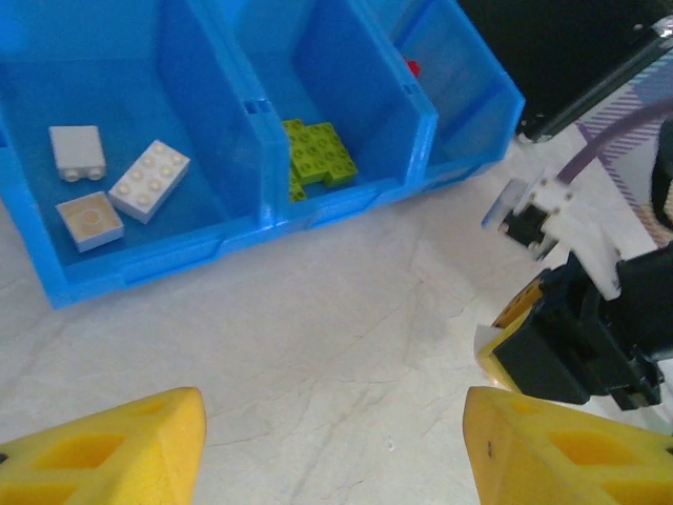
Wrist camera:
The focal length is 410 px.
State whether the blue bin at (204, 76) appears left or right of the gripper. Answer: left
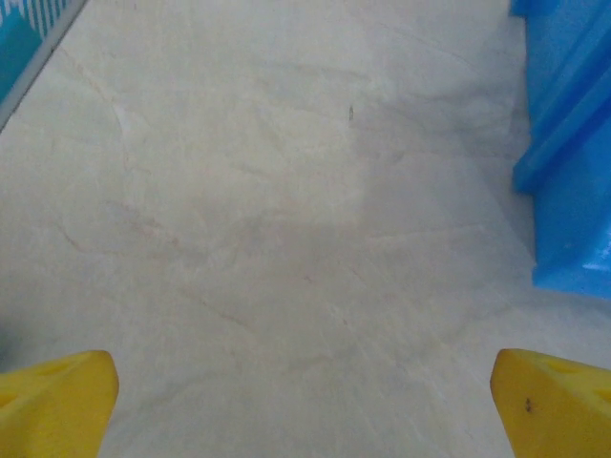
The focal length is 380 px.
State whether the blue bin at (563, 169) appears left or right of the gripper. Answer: right
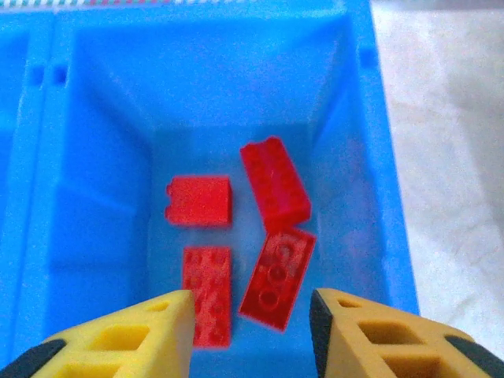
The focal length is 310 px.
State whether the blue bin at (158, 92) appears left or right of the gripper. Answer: left
